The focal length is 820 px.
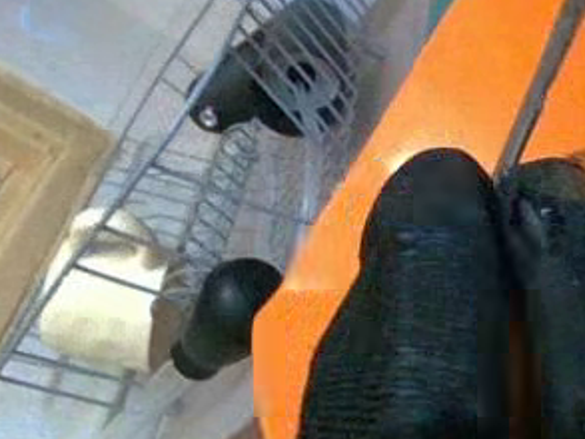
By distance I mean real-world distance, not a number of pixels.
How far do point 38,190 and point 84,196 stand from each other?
0.117ft

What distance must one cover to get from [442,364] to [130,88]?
76.9 centimetres

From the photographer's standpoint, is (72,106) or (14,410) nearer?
(14,410)

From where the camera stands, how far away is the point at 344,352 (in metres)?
0.067

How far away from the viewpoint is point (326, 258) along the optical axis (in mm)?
306

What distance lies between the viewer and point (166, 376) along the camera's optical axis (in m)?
0.521

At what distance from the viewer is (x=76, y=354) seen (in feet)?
1.753

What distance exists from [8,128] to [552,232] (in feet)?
2.302

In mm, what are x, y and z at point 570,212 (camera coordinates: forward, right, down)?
(76, 27, 0)

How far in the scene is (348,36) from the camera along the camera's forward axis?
576mm

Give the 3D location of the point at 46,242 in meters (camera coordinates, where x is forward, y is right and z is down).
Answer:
(0.664, -0.186, 0.016)

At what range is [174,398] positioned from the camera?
0.488m

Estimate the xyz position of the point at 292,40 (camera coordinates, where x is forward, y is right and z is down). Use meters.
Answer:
(0.520, 0.000, -0.115)

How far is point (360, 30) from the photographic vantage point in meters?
0.593

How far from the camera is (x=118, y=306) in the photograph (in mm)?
508

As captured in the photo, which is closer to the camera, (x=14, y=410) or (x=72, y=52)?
(x=14, y=410)

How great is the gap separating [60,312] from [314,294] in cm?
26.4

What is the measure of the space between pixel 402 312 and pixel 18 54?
751 millimetres

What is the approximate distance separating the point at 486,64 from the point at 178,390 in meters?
0.285

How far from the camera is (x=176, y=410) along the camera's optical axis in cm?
48.0
